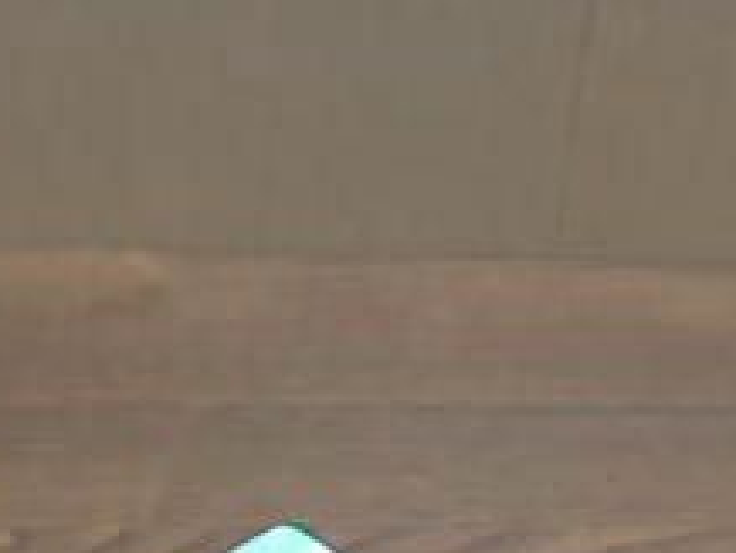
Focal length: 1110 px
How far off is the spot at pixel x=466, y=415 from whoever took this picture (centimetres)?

47.4 cm

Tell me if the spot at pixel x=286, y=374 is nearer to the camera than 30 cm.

no

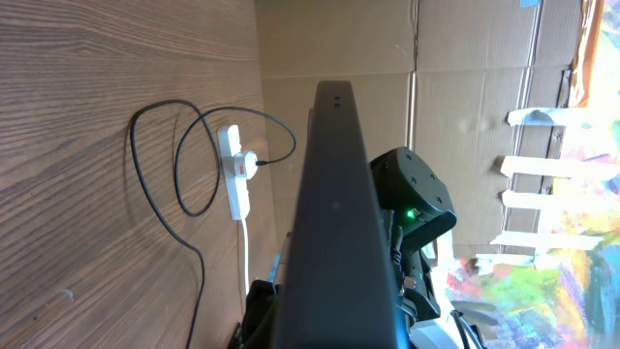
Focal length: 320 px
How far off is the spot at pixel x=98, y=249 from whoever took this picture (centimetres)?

32.5 cm

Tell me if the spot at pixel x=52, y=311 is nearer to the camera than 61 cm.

yes

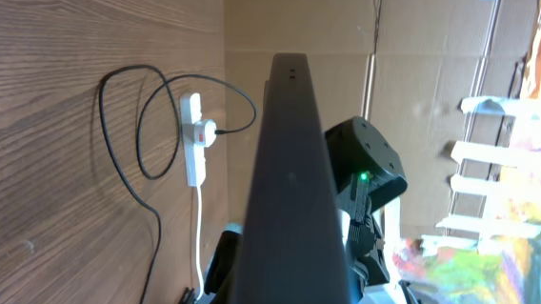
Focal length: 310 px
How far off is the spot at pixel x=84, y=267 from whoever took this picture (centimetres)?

36.8 cm

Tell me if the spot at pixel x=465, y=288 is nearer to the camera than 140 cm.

yes

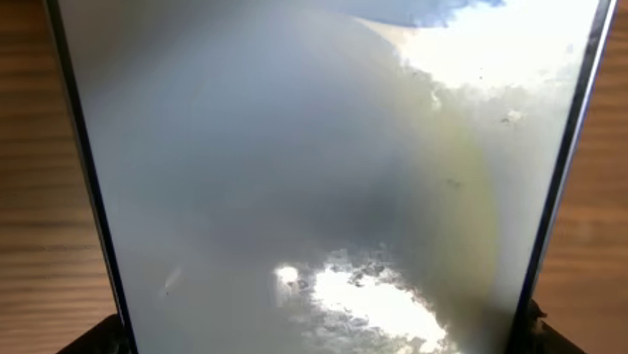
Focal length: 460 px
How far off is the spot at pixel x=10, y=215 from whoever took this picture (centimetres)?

13.9 cm

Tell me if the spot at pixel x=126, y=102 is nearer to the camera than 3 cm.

no

